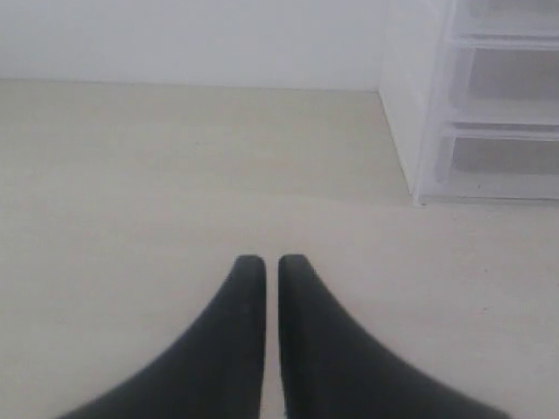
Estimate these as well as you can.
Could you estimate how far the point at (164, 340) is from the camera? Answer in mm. 348
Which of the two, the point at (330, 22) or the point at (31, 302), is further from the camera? point at (330, 22)
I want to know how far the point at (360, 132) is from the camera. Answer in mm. 587
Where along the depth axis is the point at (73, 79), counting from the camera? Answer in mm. 697
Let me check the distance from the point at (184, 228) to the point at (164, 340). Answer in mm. 117
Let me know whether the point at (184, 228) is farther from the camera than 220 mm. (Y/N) Y
